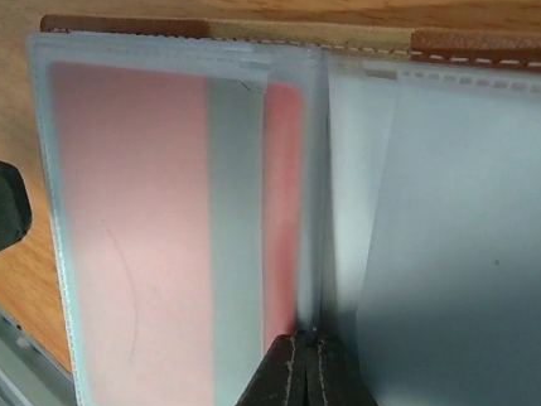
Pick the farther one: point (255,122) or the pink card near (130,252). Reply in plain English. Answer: Ranking point (255,122) and the pink card near (130,252) by depth, the farther comes out as the pink card near (130,252).
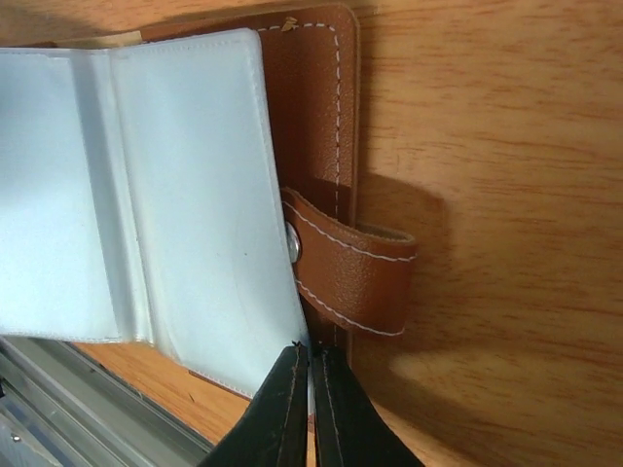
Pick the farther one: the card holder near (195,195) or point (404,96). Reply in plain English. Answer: Ranking the card holder near (195,195) and point (404,96) by depth, the farther comes out as the card holder near (195,195).
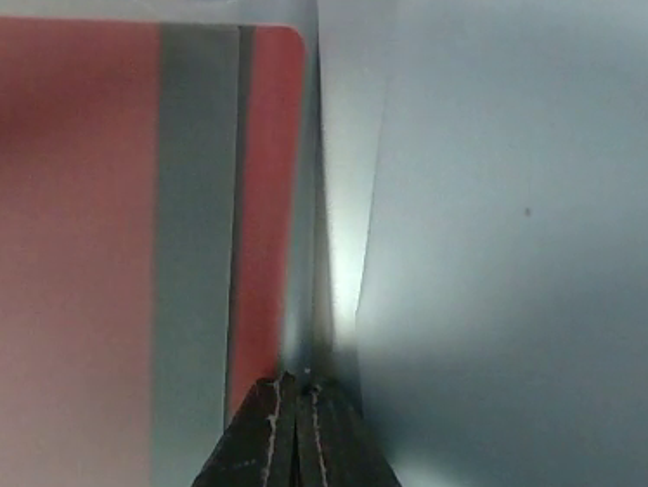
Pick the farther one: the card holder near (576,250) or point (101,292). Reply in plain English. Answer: Ranking the card holder near (576,250) and point (101,292) by depth, the farther comes out as point (101,292).
